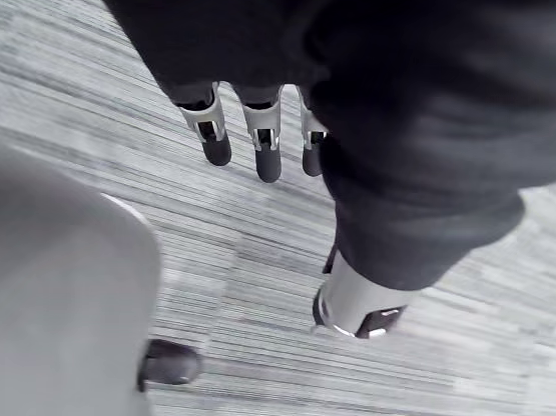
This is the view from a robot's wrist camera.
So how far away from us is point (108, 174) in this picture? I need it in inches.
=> 20.5
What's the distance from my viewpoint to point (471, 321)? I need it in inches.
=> 28.8
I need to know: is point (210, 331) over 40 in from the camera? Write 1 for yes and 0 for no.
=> 0
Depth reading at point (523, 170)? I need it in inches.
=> 2.6
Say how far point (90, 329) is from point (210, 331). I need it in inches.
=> 16.5
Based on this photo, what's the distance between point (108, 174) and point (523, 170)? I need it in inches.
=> 22.2
